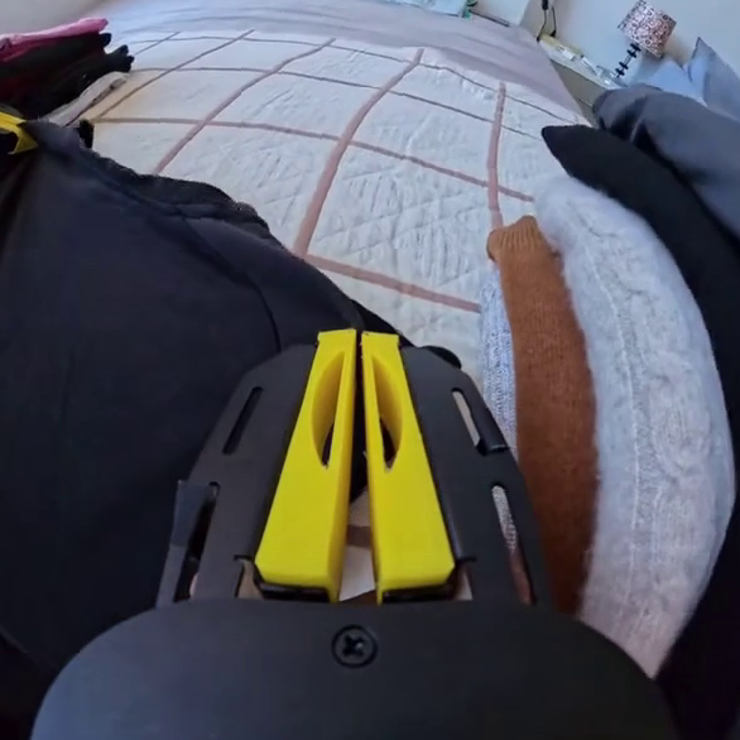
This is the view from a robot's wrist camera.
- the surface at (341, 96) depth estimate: 49.2cm
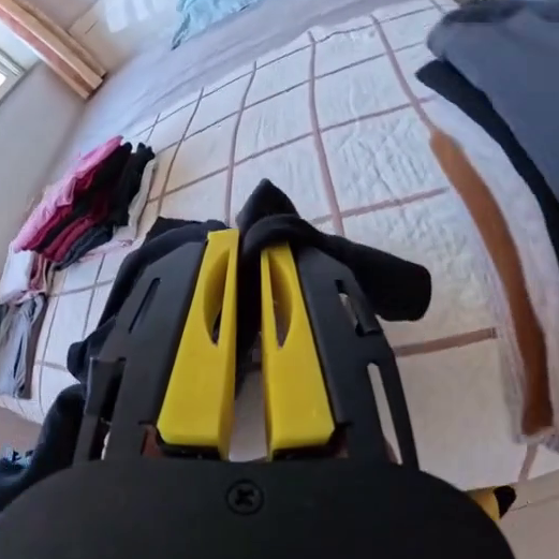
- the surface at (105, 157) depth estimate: 66.8cm
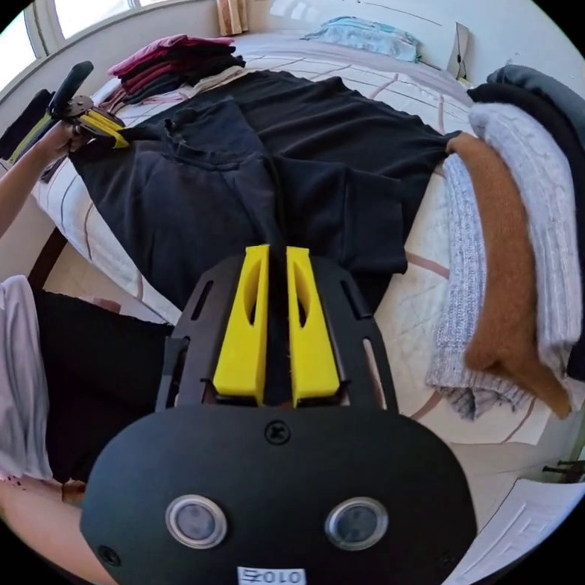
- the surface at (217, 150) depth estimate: 27.5cm
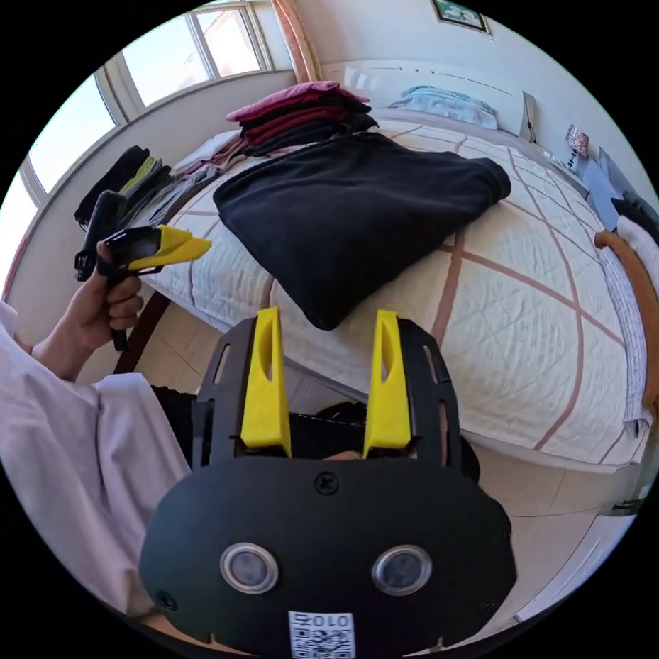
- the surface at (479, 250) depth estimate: 21.1cm
